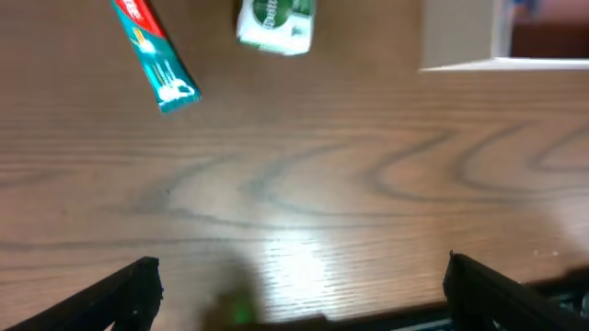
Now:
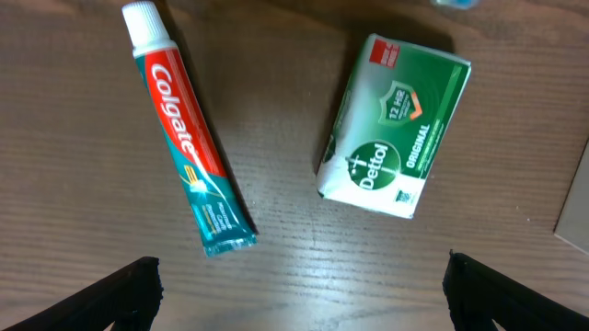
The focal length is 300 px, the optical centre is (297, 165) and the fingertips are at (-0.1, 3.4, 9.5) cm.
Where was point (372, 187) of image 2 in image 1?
[273, 24]
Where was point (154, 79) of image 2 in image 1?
out of view
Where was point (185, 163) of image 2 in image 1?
[132, 25]
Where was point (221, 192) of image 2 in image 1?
[164, 51]
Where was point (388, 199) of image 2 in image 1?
[287, 36]
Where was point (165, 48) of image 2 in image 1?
out of view
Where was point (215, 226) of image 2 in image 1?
[165, 82]
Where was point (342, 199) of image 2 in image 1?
[254, 40]
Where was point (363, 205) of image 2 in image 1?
[270, 44]
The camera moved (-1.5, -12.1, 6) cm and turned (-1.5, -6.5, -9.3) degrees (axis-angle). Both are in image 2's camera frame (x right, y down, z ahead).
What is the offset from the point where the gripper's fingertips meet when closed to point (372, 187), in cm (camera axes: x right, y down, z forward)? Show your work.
In image 1: (273, 24)
Lens distortion: small
Corrected for the turn = (273, 24) rotated by (1.5, 6.5, 9.3) degrees = (331, 15)
Parallax in y = 15 − 187 = -172 px
Pixels from centre = 15 − 165 = -150 px
Depth = (focal length × move down − pixels from centre × move ahead) ÷ parallax = (300 × (-12.1) − (-150) × 6) ÷ (-172) = (-3630 − (-900)) ÷ (-172) = -2730 ÷ (-172) = 15.9 cm
Right of the camera = (x − centre x) × depth ÷ focal length = (372 − 297) × 15.9 ÷ 300 = 4.0 cm
Down from the camera = (y − centre y) × depth ÷ focal length = (187 − 165) × 15.9 ÷ 300 = 1.2 cm
From the fingertips = (right, down, depth) − fingertips = (4.0, 1.2, 15.9) − (-0.1, 3.4, 9.5) = (4.1, -2.2, 6.4) cm
Between the fingers? no
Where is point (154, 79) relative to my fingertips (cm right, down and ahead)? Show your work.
In image 1: out of view, so can't triangulate
Depth by eye ≈ 14.7 cm
Right of the camera = (x − centre x) × depth ÷ focal length = (154 − 297) × 14.7 ÷ 300 = -7.0 cm
Down from the camera = (y − centre y) × depth ÷ focal length = (79 − 165) × 14.7 ÷ 300 = -4.2 cm
From the fingertips = (right, down, depth) − fingertips = (-7.0, -4.2, 14.7) − (-0.1, 3.4, 9.5) = (-6.9, -7.6, 5.2) cm
Between the fingers? no
